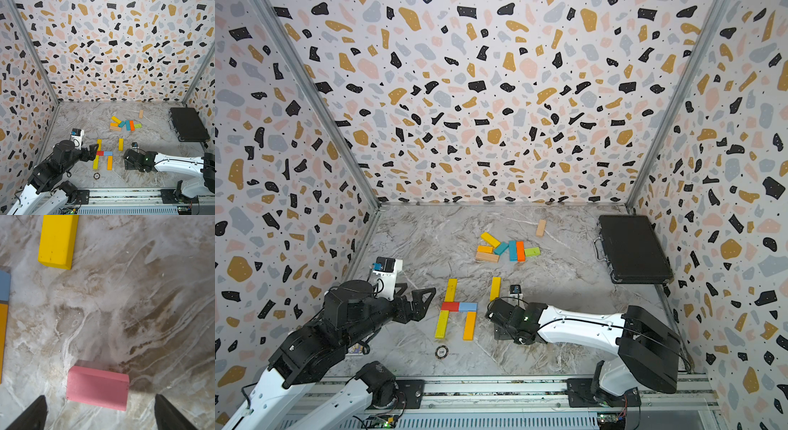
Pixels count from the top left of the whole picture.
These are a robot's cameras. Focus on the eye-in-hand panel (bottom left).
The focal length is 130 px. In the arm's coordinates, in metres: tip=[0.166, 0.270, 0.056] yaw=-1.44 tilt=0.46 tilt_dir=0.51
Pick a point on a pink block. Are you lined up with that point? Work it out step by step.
Pink block: pixel (97, 389)
Where the gripper would land: (107, 385)
Gap right in the picture ≈ -0.009 m
Gap up in the picture ≈ -0.004 m
Picture right, in the arm's axes = (cos(yaw), sin(yaw)) = (cos(-1.44), sin(-1.44)) = (0.130, -0.991)
Picture up, in the arm's axes = (-sin(yaw), cos(yaw)) = (0.991, 0.130)
Move = gap right × picture right + gap up × picture up = -0.009 × (0.130, -0.991) + (-0.004) × (0.991, 0.130) = (-0.005, 0.008) m
New position = tip + move = (0.166, 0.270) + (-0.005, 0.008) = (0.161, 0.278) m
Distance to move = √((-0.005)² + 0.008²) = 0.009 m
Lined up (within 0.02 m)? 0.009 < 0.02, so yes
